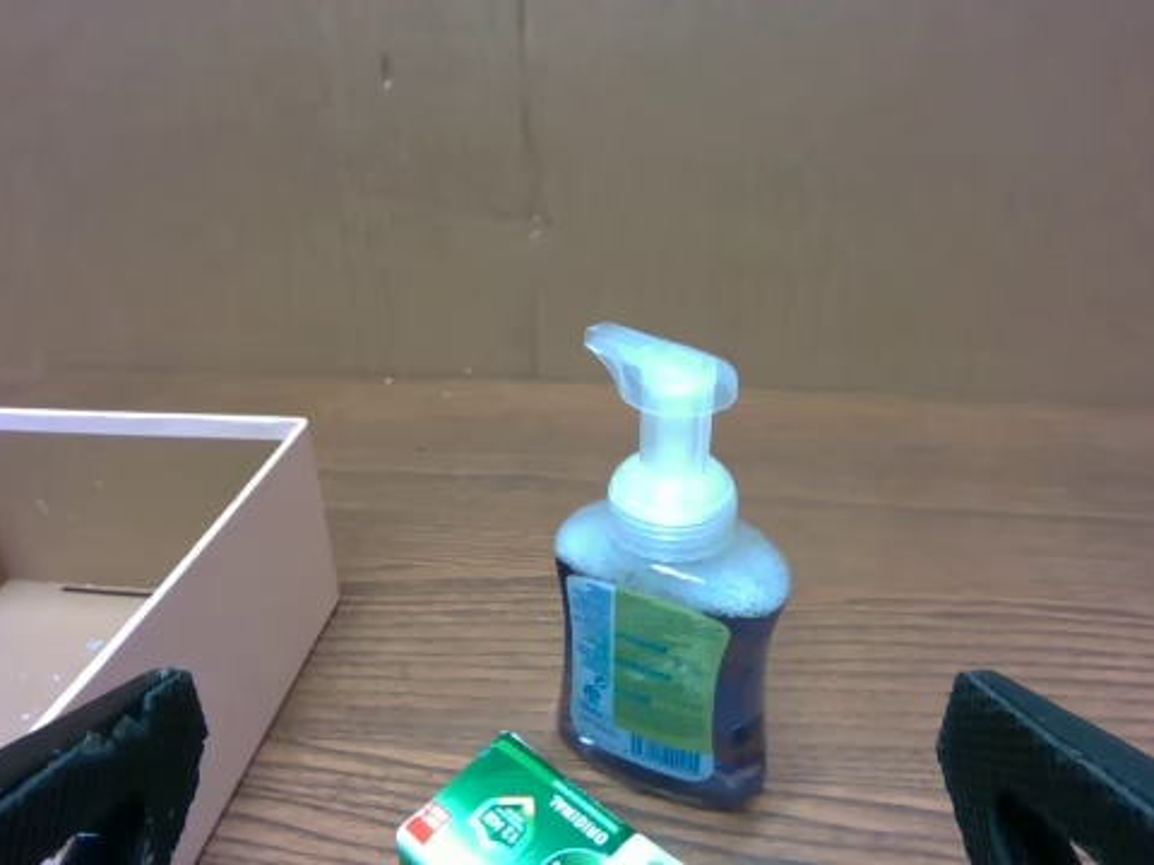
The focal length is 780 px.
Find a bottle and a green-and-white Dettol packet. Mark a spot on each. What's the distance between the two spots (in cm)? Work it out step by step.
Bottle: at (671, 573), depth ≈ 25.0 cm
Green-and-white Dettol packet: at (510, 815), depth ≈ 25.2 cm
Offset in the image plane ≈ 9.5 cm
Depth offset = 25.2 - 25.0 = 0.2 cm
Distance = √(offset in the image plane² + depth offset²) = √(9.5² + 0.2²) = 9.5 cm
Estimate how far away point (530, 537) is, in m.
0.443
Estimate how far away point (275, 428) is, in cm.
35.0
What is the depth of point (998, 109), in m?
0.501
